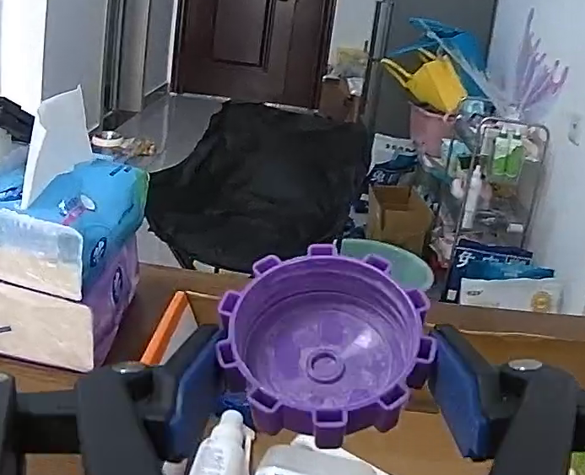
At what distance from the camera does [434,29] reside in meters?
2.524

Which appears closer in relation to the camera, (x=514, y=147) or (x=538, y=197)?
(x=514, y=147)

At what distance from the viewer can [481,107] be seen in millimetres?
2219

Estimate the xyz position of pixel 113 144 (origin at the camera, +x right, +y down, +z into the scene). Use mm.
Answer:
(-891, -449, 3027)

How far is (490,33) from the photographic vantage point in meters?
2.815

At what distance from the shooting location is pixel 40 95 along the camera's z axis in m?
2.608

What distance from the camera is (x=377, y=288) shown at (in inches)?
6.37

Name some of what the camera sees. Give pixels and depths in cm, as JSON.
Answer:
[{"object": "black chair", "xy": [257, 186], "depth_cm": 174.1}, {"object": "orange cardboard box", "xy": [175, 305], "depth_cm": 40.5}, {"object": "purple toothed cap", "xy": [324, 352], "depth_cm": 15.8}]

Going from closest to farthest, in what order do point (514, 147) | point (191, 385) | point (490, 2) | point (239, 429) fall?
point (191, 385) < point (239, 429) < point (514, 147) < point (490, 2)

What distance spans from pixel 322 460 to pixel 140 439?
26.0cm

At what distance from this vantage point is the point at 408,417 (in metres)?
0.436

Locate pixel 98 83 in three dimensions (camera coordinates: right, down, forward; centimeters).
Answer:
(-109.0, -84.2, 333.0)

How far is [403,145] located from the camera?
2.901 m

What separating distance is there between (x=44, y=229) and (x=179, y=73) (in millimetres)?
4546

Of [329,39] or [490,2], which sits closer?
[490,2]

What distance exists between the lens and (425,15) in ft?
9.237

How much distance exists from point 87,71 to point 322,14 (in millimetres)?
2010

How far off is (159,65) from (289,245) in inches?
128.56
